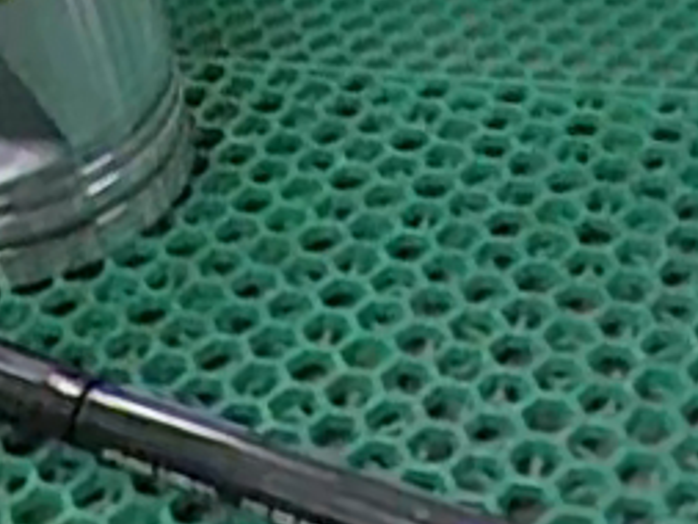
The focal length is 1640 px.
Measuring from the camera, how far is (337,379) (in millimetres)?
344

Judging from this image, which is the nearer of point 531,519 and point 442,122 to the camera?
point 531,519

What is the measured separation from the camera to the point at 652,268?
0.359 metres

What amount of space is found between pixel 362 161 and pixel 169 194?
4.7cm

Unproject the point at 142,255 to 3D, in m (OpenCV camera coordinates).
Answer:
(-0.048, -0.002, 0.383)

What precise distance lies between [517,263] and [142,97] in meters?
0.099

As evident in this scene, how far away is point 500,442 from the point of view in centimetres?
32.5

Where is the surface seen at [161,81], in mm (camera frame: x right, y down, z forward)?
(-45, -43, 396)

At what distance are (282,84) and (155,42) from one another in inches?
1.92

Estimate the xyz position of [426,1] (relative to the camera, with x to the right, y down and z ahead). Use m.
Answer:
(0.022, -0.073, 0.459)

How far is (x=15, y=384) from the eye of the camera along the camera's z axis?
1.095ft

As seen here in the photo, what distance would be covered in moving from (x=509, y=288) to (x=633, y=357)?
3.5 cm

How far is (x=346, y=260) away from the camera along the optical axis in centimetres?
37.3

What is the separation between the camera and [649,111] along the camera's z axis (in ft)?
1.335

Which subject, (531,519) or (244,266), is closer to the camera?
(531,519)

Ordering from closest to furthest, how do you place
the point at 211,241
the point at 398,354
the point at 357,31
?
the point at 398,354 → the point at 211,241 → the point at 357,31

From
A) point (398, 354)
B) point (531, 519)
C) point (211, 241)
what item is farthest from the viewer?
point (211, 241)

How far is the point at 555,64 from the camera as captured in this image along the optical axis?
0.430 m

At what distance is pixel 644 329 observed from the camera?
0.345 m

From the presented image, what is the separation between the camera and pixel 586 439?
322 mm

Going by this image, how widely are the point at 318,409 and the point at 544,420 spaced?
4.7cm

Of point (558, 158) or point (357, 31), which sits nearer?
point (558, 158)

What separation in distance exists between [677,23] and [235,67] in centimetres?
12.0
